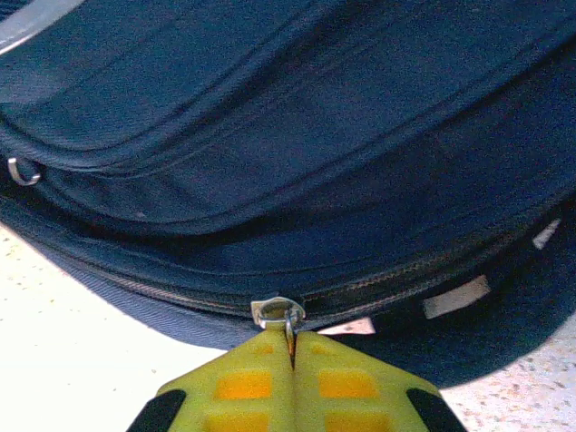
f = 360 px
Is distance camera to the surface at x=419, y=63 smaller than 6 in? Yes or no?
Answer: yes
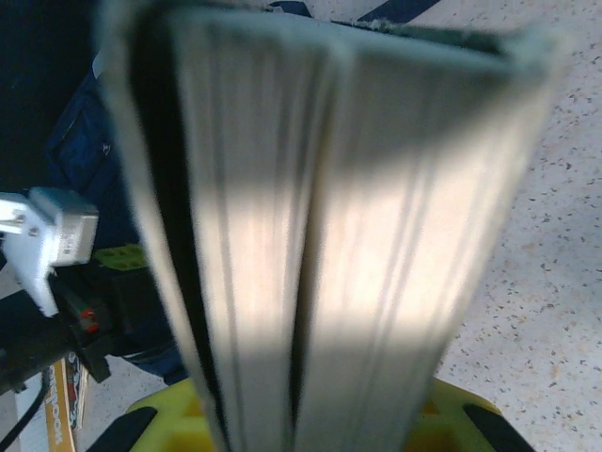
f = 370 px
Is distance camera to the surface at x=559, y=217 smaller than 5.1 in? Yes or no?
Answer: no
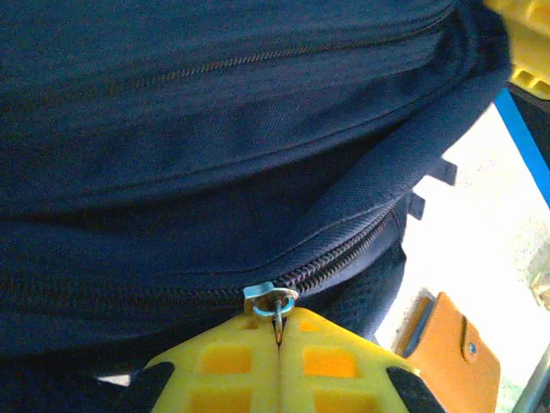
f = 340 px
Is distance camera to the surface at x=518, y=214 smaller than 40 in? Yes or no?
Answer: yes
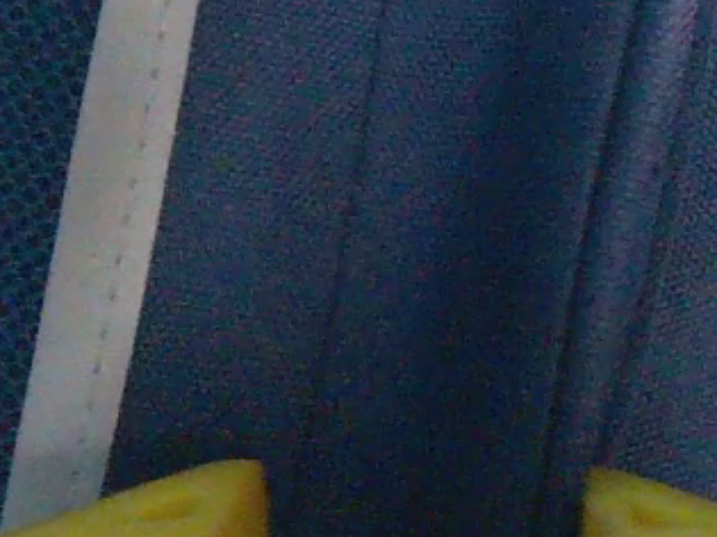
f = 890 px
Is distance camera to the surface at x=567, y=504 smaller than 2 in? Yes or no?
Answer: no
